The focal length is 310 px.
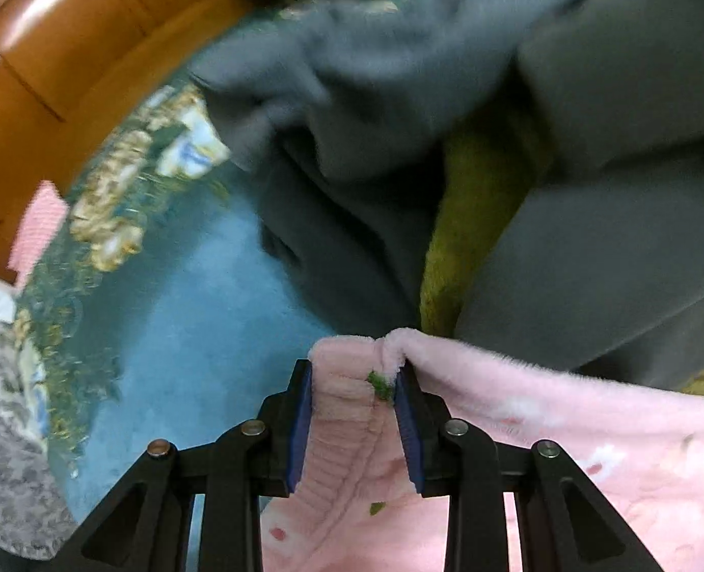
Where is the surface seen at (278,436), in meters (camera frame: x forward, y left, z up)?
(0.071, 0.018, -0.038)

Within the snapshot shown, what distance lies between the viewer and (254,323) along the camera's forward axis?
24.7 cm

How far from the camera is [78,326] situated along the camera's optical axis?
1.025ft

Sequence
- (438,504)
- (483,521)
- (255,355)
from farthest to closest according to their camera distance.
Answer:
(255,355) > (438,504) > (483,521)

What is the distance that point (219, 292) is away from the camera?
0.267 metres

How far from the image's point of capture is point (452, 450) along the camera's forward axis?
6.6 cm

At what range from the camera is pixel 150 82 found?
497 mm

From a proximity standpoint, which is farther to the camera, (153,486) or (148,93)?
(148,93)

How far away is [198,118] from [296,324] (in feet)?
1.249

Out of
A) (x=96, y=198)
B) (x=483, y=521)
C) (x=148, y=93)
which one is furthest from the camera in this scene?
(x=148, y=93)

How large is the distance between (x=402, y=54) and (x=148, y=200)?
39.9 centimetres

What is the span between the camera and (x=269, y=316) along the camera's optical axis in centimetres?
24.6

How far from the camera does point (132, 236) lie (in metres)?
0.337

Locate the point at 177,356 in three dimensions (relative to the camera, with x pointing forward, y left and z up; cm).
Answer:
(25.4, 16.2, -6.5)

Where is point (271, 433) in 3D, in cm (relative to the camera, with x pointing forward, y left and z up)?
(7.2, 2.0, -3.8)

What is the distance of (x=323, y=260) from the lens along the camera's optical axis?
17.7 cm

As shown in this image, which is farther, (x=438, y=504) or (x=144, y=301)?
(x=144, y=301)

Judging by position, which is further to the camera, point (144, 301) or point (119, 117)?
point (119, 117)

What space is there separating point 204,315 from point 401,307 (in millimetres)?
189

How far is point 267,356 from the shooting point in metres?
0.235

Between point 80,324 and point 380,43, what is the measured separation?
469 mm

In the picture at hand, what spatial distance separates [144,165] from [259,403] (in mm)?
416

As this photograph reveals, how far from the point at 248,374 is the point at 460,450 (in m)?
0.203
